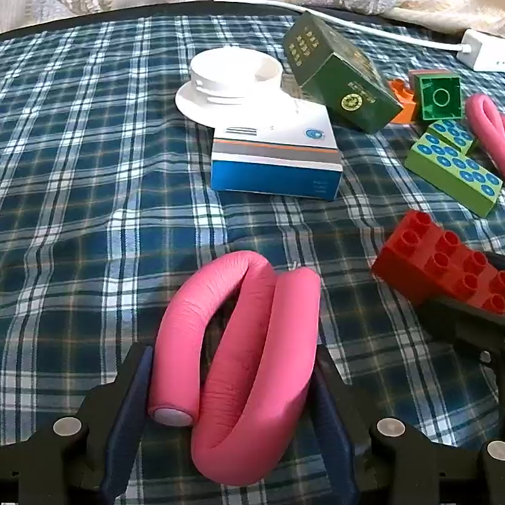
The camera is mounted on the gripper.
(1) distance from the pink foam tube at <495, 131> to the blue-and-white box at <289, 153> (mm)?
Solution: 159 mm
(2) What's the blue-and-white box at <289, 153>'s width (mm)?
Solution: 63 mm
(3) Tell me the distance between the camera and the pink foam tube at <495, 131>. Use mm.
Solution: 207 mm
